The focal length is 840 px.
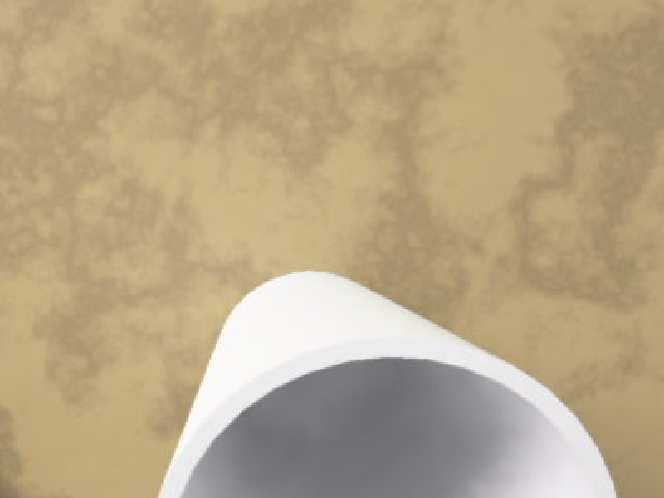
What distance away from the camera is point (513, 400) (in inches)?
5.69

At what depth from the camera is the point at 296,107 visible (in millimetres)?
216

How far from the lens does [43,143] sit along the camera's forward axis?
0.209 meters

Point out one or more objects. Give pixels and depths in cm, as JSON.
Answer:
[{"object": "cup", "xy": [372, 493], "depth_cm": 20.3}]

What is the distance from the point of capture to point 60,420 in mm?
222

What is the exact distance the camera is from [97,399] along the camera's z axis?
0.222 m

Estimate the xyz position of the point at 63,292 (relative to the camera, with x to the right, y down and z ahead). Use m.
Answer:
(-0.071, 0.012, 0.216)

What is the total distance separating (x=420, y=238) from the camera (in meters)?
0.227

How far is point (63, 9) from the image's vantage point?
20.4 centimetres

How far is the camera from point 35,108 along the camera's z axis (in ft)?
0.679
